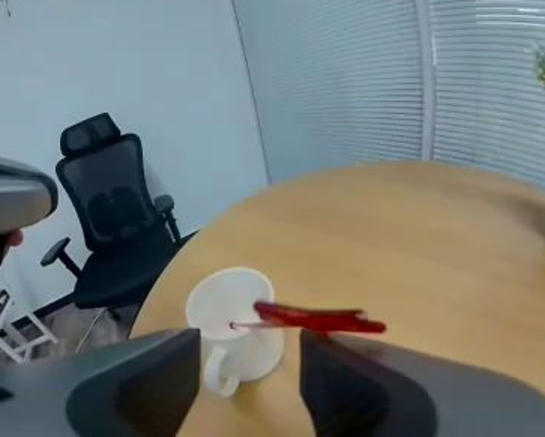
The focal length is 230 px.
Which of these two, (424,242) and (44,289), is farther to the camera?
(44,289)

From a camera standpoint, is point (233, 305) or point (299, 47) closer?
point (233, 305)

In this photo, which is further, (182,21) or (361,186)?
(182,21)

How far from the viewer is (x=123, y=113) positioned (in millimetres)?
1195

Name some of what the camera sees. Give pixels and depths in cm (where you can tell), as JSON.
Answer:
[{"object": "stick", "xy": [319, 319]}, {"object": "cup", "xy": [231, 307], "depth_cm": 24.5}]

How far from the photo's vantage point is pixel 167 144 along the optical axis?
55.97 inches

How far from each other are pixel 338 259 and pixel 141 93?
5.111ft

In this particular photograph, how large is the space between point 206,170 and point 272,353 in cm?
159.4

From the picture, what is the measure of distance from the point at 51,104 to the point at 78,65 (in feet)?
0.983

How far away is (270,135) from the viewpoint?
1.543 metres

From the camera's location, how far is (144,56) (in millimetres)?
1143

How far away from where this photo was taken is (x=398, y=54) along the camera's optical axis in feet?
2.308

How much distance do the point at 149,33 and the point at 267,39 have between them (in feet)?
2.616

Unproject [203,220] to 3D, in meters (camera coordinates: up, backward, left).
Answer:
(-0.012, -1.757, 0.554)

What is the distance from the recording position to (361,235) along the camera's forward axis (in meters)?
0.412

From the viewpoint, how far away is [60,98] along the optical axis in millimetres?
928

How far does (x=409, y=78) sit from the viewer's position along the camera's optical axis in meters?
0.724

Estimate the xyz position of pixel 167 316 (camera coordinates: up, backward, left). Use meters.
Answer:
(-0.147, -0.297, 0.153)
